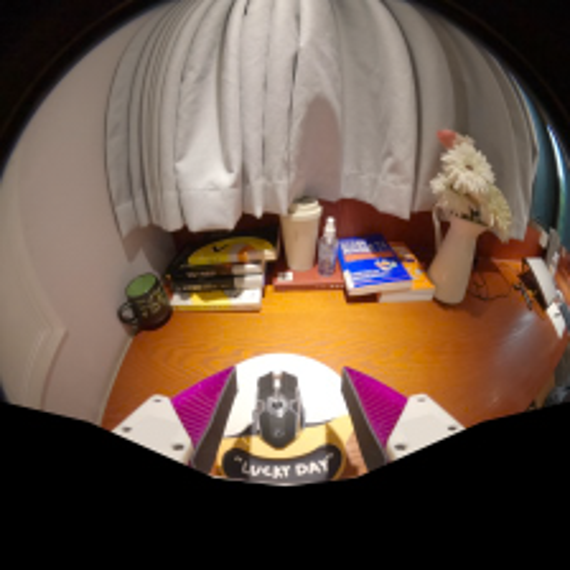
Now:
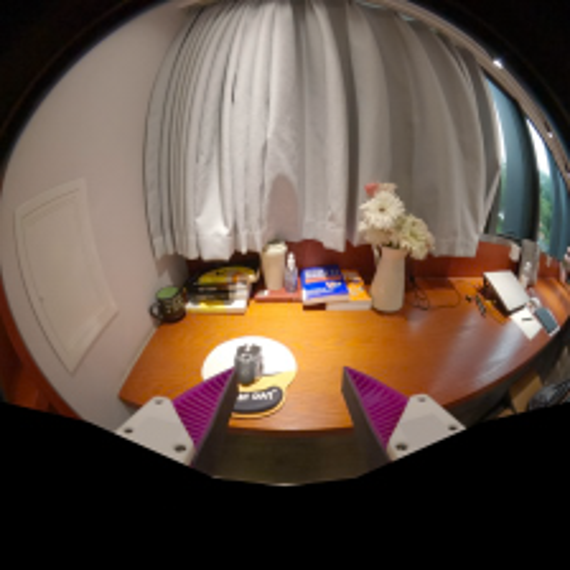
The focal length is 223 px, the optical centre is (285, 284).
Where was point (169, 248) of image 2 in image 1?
[142, 217]
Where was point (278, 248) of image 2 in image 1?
[310, 208]
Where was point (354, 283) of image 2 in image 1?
[409, 263]
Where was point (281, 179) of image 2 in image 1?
[320, 103]
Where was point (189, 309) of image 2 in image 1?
[176, 305]
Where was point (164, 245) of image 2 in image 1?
[134, 214]
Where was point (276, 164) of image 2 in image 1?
[313, 80]
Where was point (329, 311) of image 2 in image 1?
[382, 304]
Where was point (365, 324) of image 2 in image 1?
[431, 323]
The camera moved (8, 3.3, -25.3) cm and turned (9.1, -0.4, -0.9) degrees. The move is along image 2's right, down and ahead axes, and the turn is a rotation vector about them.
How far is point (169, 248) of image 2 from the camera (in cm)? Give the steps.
Same point in image 1: (142, 217)
Lens distortion: too large to triangulate
Depth ~ 67.4 cm
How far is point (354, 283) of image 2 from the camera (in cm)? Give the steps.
Same point in image 1: (409, 263)
Lens distortion: too large to triangulate
Depth ~ 76.9 cm
